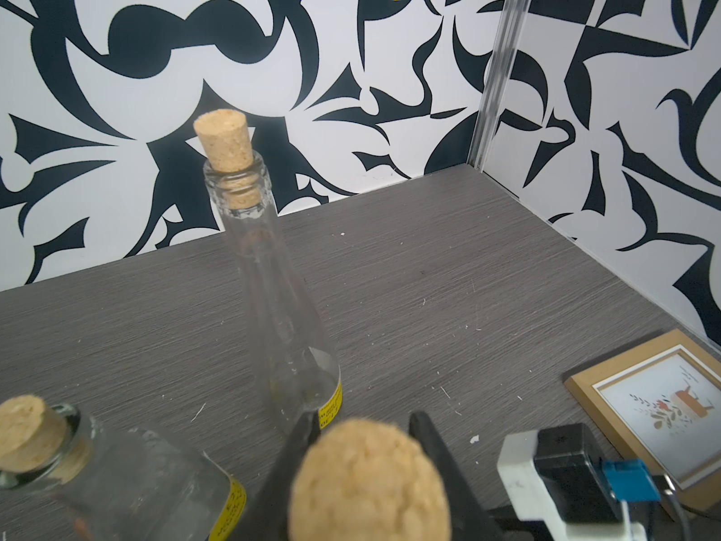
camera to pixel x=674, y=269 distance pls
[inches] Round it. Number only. 20
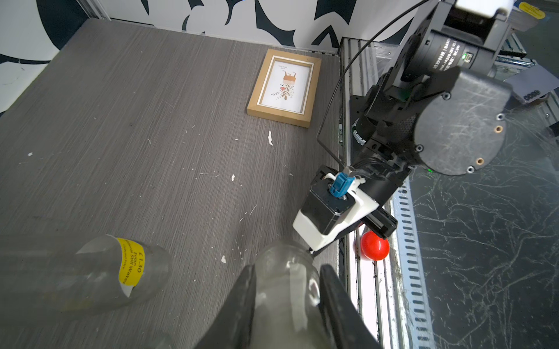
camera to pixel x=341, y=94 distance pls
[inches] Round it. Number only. 19
